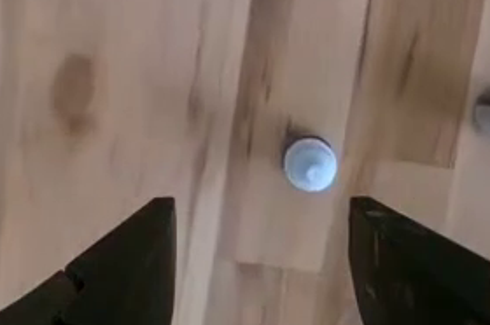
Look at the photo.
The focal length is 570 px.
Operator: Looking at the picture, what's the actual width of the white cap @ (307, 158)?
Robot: about 0.018 m
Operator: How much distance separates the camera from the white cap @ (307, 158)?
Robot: about 0.195 m
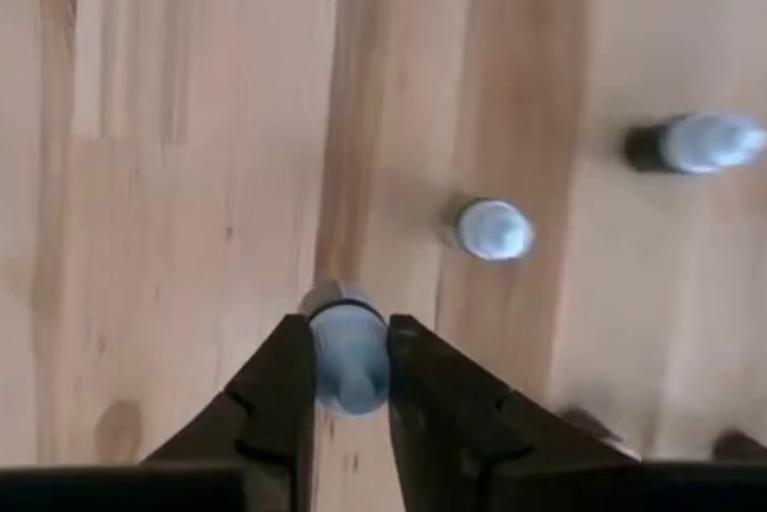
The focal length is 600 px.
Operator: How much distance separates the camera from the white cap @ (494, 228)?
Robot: about 0.172 m
